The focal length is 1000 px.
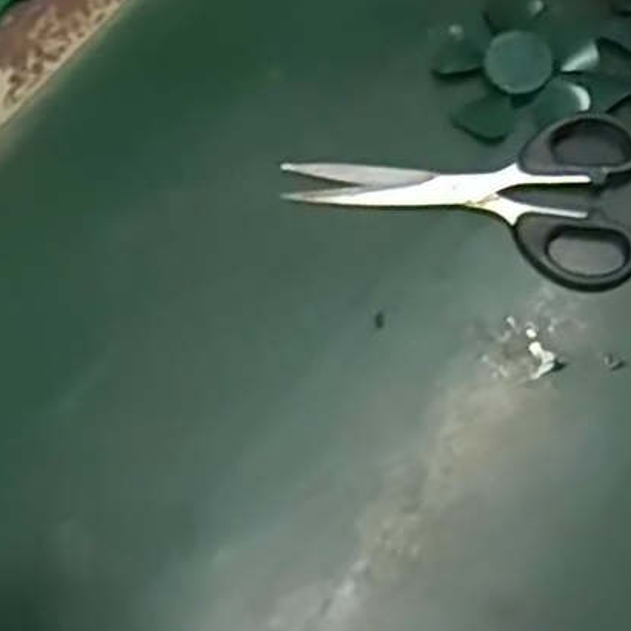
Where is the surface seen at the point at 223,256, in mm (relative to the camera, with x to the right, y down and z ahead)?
(-38, -26, 436)

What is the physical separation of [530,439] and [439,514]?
47mm

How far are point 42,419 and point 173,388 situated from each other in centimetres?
5.3

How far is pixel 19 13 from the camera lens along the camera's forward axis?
0.48 m

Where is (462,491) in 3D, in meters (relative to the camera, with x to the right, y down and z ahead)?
(0.059, 0.070, 0.404)

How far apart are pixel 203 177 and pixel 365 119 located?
0.08 metres

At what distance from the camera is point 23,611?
0.42 metres

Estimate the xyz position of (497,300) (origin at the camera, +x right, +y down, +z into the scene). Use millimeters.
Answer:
(77, -6, 418)

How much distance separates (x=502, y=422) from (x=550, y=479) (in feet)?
0.10

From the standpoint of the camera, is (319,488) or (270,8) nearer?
(319,488)

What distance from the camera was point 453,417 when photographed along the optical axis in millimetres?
411

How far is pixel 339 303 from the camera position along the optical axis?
42.7 cm

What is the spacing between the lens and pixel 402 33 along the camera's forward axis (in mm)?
453

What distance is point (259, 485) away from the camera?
1.369 ft

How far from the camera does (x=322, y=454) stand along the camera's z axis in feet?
1.36

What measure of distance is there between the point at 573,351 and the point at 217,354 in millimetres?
148

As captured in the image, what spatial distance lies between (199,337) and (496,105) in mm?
166

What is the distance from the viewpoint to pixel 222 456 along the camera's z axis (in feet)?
1.38

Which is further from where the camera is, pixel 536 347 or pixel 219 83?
pixel 219 83

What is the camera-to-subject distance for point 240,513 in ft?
1.37
